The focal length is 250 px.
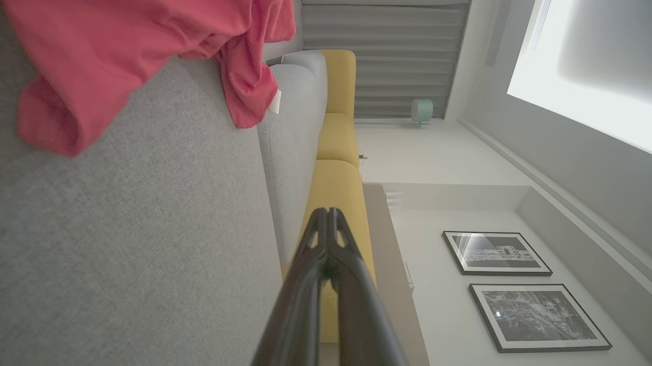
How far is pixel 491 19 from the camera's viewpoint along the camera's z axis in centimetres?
301.7

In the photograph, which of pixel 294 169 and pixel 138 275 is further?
pixel 294 169

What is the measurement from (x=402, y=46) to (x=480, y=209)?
243.1 cm

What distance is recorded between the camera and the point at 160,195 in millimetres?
172

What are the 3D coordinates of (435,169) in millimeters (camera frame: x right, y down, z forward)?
(1064, -239, 2405)

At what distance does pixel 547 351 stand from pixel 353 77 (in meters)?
2.838

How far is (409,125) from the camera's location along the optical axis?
3537 mm

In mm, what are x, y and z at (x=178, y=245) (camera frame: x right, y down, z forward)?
(-116, 41, 193)

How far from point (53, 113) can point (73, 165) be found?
0.028m

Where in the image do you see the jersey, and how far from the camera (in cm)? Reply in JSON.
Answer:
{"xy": [127, 46], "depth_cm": 11.3}

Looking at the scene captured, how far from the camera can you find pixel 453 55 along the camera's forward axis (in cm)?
337.2

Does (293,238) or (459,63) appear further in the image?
(459,63)

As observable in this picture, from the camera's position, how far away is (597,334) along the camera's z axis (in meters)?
1.317

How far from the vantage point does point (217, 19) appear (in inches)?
6.05

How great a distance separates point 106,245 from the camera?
134 mm

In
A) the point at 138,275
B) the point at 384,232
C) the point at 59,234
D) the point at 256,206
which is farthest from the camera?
the point at 384,232

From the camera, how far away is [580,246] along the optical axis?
168.9cm

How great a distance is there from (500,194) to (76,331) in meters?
2.707
